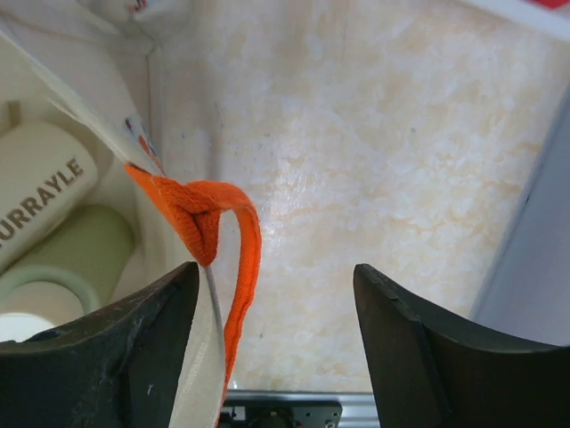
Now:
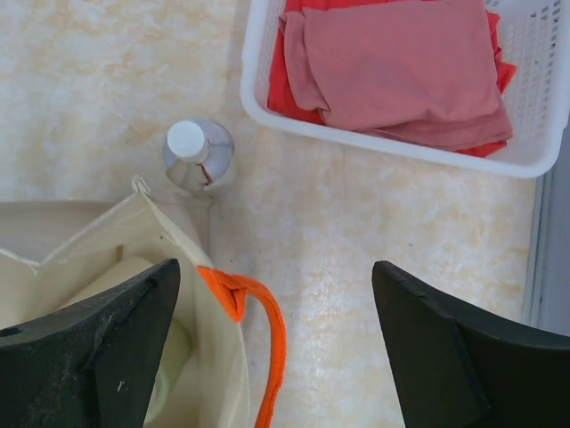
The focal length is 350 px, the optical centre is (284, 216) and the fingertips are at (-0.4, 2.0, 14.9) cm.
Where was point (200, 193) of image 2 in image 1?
[132, 29]
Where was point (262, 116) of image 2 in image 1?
out of view
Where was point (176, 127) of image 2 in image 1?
out of view
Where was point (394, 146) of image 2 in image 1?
out of view
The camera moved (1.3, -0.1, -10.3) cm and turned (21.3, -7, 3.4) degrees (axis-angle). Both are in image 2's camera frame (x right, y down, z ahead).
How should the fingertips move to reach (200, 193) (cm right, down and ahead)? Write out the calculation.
Same point in image 1: (132, 29)
Lens distortion: small, but the shift is too small to rely on once the turn is undone
Depth by eye ~ 37.6 cm
Right of the camera = (x - centre x) * depth / focal length = (200 - 284) * 37.6 / 350 = -9.0 cm
Down from the camera = (y - centre y) * depth / focal length = (193 - 216) * 37.6 / 350 = -2.5 cm
Offset = (right, down, depth) - fingertips = (-9.0, -2.5, 37.6) - (-0.4, 2.0, 14.9) = (-8.6, -4.5, 22.7) cm
Would the fingertips close on that exact spot? no
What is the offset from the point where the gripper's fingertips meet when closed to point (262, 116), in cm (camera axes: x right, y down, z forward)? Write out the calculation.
Same point in image 1: out of view, so can't triangulate
Depth by eye ~ 35.0 cm
Right of the camera = (x - centre x) * depth / focal length = (262 - 284) * 35.0 / 350 = -2.2 cm
Down from the camera = (y - centre y) * depth / focal length = (116 - 216) * 35.0 / 350 = -10.0 cm
Offset = (right, down, depth) - fingertips = (-2.2, -10.0, 35.0) - (-0.4, 2.0, 14.9) = (-1.8, -12.0, 20.1) cm
Would the fingertips close on that exact spot? no
